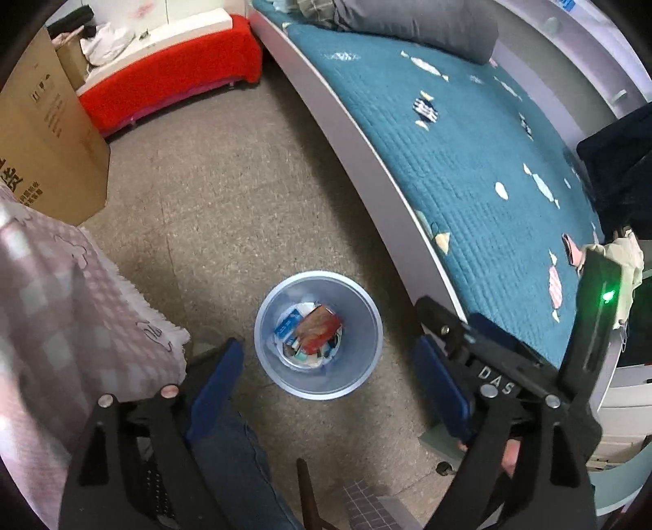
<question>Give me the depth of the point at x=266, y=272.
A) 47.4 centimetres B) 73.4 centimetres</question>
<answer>B)</answer>
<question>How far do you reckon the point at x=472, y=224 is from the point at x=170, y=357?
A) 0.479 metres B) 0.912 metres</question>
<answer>A)</answer>
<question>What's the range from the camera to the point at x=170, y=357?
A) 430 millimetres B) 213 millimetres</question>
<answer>B)</answer>
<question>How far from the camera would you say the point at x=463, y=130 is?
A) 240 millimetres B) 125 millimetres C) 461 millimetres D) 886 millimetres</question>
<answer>C)</answer>
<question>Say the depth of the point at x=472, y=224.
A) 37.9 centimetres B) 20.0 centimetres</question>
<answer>A)</answer>
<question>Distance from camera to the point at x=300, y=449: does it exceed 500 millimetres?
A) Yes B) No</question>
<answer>A)</answer>
